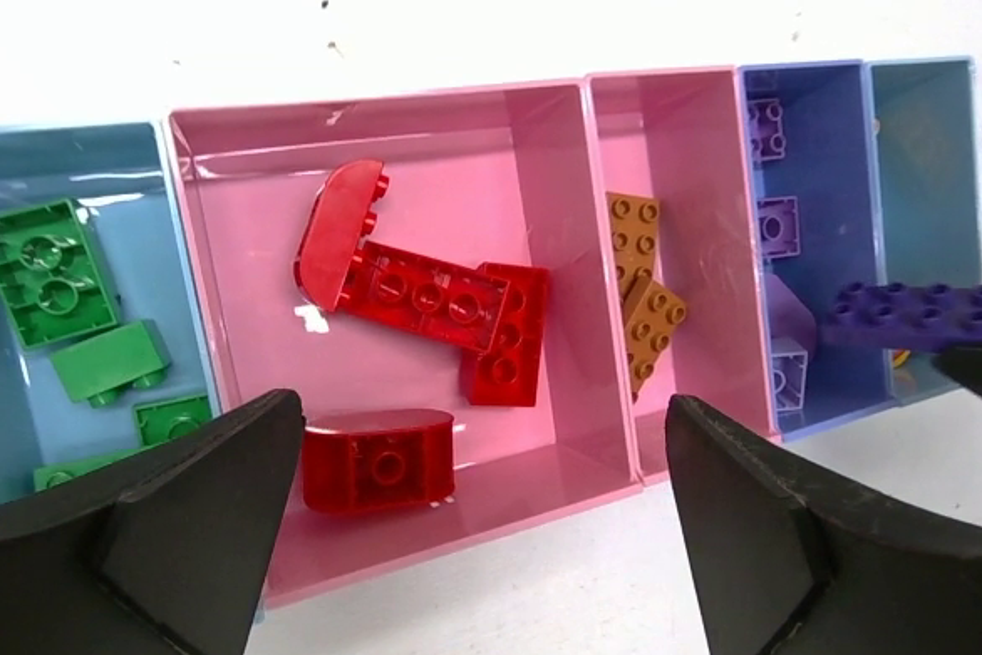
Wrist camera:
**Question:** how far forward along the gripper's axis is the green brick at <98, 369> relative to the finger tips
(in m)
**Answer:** 0.054 m

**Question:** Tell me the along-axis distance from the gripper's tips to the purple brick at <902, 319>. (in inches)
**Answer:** 3.7 in

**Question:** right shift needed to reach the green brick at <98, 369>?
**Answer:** no

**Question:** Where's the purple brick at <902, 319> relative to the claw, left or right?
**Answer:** right

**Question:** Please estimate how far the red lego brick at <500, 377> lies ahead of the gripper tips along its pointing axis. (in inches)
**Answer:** 3.6 in

